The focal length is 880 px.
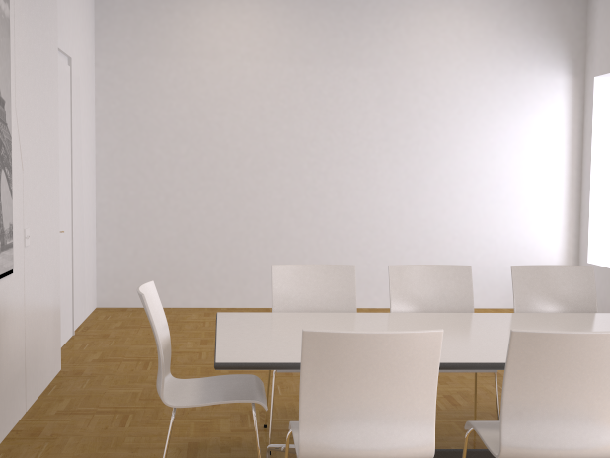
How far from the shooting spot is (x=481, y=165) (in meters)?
9.49

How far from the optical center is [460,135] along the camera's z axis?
9.45 meters

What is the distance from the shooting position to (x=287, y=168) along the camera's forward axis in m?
9.30

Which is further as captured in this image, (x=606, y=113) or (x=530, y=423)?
(x=606, y=113)

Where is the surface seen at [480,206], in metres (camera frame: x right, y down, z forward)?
(1.87, -0.24, 9.52)

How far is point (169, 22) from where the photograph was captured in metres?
9.08

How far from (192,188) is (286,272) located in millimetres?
4453

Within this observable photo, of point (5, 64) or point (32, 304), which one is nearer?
point (5, 64)

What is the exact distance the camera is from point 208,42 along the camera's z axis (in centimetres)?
914

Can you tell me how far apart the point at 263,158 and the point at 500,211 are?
261cm

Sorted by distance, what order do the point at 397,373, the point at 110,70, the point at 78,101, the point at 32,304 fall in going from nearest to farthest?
the point at 397,373 → the point at 32,304 → the point at 78,101 → the point at 110,70

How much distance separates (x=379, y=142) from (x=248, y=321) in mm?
5404

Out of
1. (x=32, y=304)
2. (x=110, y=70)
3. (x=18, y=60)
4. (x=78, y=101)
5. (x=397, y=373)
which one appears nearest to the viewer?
(x=397, y=373)

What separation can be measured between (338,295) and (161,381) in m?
1.54

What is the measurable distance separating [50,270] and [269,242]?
370 cm

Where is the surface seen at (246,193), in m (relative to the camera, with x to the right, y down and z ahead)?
(-0.63, -0.37, 9.28)

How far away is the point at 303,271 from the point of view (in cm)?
498

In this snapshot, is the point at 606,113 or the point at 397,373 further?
the point at 606,113

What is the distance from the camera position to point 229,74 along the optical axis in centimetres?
918

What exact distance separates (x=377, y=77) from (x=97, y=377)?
4.75 metres

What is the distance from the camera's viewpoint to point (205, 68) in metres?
9.15

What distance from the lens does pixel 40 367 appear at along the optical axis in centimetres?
558

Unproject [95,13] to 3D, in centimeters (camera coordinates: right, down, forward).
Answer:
(-218, -225, 901)
